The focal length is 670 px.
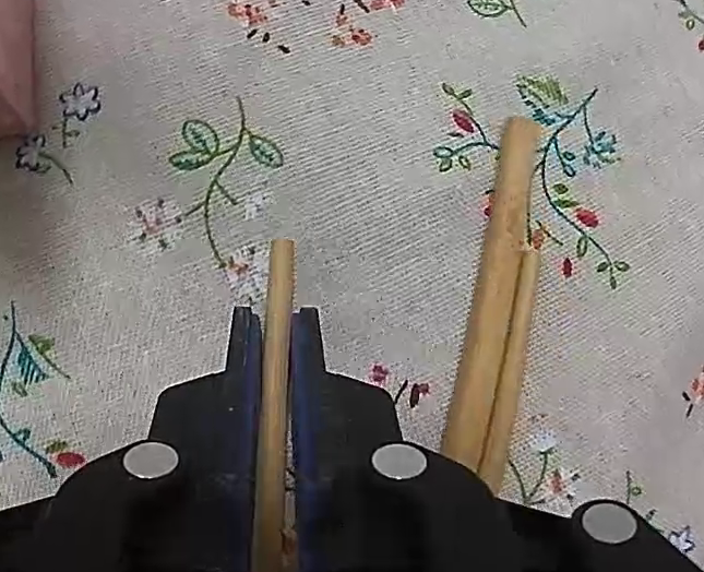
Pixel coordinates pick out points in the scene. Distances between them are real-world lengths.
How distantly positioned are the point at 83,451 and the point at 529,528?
84mm

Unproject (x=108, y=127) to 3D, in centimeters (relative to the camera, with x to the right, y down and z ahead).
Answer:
(-5.0, -3.2, 13.0)

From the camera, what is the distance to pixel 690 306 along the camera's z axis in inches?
5.82

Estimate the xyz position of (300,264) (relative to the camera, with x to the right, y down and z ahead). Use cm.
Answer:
(-1.0, -0.4, 13.3)

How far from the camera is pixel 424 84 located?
14.3 centimetres

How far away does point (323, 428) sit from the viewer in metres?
0.093

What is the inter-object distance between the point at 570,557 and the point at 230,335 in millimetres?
70

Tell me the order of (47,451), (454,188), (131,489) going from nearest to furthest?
(131,489), (47,451), (454,188)

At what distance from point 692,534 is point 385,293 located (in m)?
0.099

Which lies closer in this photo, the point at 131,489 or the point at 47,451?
the point at 131,489

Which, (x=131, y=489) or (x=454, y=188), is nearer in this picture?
(x=131, y=489)

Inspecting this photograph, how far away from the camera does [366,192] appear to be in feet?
0.450

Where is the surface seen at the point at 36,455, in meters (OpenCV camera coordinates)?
(-0.060, 0.036, 0.120)

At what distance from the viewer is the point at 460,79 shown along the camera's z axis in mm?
144

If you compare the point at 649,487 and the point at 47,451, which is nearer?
the point at 47,451

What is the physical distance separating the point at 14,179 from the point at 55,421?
51 millimetres

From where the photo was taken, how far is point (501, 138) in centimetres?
14.4

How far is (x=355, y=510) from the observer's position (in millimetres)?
80

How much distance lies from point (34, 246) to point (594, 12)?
0.143 meters

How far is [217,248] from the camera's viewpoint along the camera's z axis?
0.131 m

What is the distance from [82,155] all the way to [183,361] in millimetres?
47

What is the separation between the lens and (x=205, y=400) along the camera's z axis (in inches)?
3.82

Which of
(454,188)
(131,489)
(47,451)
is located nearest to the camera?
(131,489)
